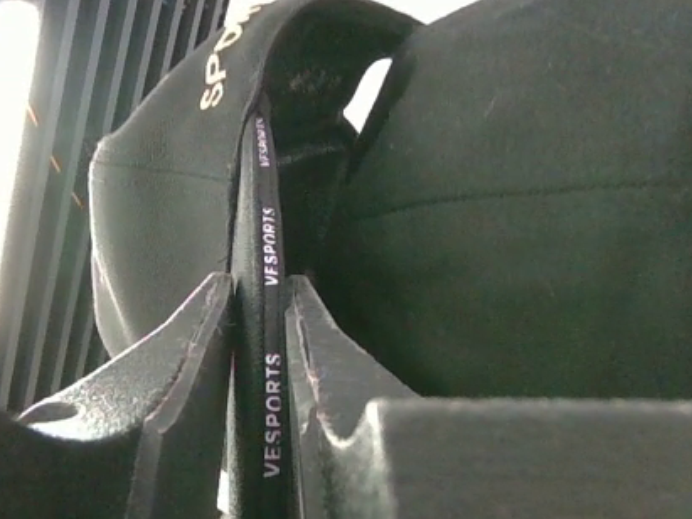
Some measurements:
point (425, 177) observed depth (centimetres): 16
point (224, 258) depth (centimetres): 15
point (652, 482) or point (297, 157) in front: point (652, 482)
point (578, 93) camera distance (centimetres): 15
